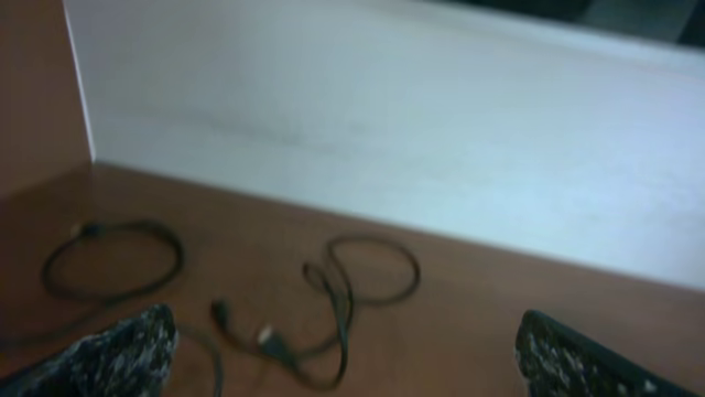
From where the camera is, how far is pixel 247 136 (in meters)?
0.66

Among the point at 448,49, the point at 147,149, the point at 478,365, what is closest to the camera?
the point at 478,365

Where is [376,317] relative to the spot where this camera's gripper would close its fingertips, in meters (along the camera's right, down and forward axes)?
(0.031, 0.120, 0.371)

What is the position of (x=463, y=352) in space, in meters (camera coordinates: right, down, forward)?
(0.136, 0.189, 0.440)

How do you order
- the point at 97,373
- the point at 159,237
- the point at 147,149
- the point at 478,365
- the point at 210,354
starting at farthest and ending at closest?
the point at 147,149
the point at 159,237
the point at 478,365
the point at 210,354
the point at 97,373

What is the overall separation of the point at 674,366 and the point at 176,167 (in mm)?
865

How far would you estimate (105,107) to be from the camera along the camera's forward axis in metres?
0.66

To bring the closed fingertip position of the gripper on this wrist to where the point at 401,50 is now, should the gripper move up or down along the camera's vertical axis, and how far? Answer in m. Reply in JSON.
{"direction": "up", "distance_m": 0.271}

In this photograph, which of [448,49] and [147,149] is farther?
[147,149]

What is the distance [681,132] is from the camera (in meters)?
0.57

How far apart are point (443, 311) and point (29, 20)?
748 millimetres

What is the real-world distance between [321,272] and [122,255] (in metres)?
0.27

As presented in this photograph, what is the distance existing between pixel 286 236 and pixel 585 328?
1.563 feet

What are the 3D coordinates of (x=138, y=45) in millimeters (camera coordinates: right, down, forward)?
(-370, -263, 608)

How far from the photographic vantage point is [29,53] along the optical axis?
54.2 cm

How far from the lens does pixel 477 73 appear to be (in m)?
0.57

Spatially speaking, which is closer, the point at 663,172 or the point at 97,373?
the point at 97,373

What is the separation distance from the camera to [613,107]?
568 millimetres

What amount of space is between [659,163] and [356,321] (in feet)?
1.88

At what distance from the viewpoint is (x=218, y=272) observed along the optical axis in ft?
1.59

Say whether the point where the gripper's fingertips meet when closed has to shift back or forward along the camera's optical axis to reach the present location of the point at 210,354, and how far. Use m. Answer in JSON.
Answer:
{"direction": "forward", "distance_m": 0.277}

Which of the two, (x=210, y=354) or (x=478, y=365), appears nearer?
(x=210, y=354)

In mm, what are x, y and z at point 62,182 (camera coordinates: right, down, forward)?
(-503, -29, 611)

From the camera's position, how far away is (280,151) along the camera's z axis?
662mm

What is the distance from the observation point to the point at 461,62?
567mm

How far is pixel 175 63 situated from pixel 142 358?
654 mm

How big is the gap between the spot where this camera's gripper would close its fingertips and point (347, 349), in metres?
0.35
